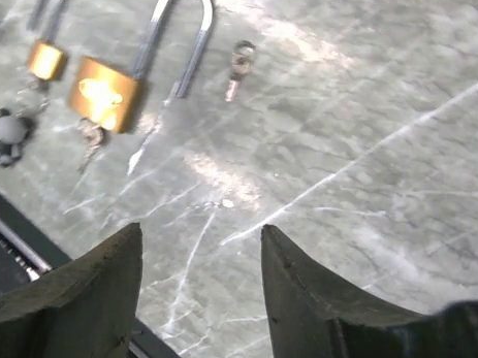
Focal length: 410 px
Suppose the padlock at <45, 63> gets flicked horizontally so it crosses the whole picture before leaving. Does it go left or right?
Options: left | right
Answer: right
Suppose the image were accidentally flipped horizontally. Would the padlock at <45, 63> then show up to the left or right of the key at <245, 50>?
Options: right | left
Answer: right
